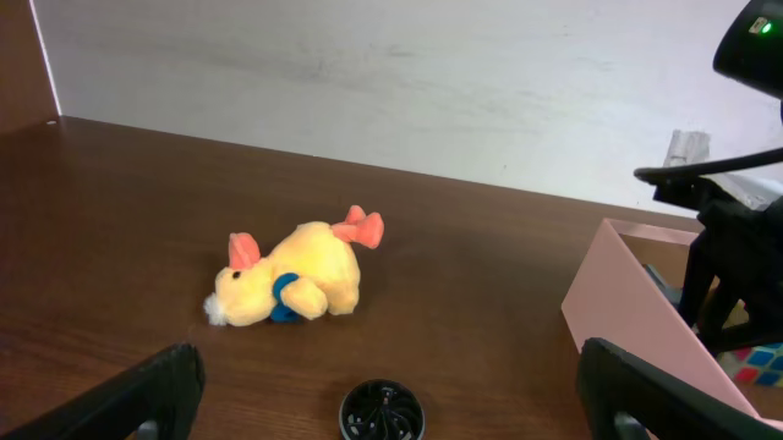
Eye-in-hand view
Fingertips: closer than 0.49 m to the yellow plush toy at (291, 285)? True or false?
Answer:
true
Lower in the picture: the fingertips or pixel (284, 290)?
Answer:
The fingertips are lower in the picture.
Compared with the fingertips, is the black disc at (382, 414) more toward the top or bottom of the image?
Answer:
The black disc at (382, 414) is closer to the bottom edge than the fingertips.
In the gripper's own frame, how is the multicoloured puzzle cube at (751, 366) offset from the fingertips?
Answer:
Move 0.294 m right, 0.177 m down and 0.168 m forward.
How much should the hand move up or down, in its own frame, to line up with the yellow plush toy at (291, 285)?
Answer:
The up/down offset of the yellow plush toy at (291, 285) from the tool axis, in the end effector's frame, is 0.099 m down.
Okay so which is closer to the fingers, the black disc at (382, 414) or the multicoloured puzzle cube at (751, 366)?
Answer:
Should be the black disc.
